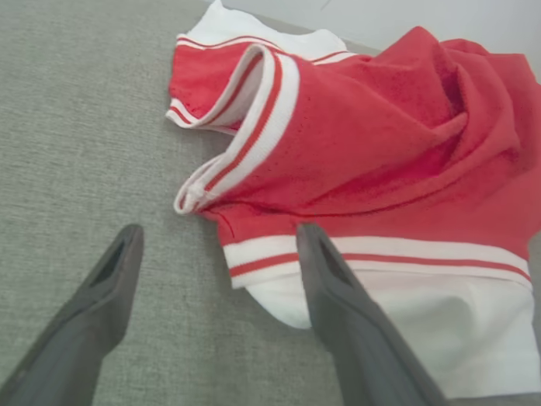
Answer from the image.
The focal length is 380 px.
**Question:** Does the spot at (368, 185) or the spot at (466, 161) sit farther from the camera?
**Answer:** the spot at (466, 161)

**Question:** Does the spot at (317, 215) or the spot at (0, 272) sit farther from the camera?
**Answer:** the spot at (317, 215)

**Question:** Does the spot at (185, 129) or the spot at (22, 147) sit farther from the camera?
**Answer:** the spot at (185, 129)

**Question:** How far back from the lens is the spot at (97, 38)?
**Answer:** 23.2cm

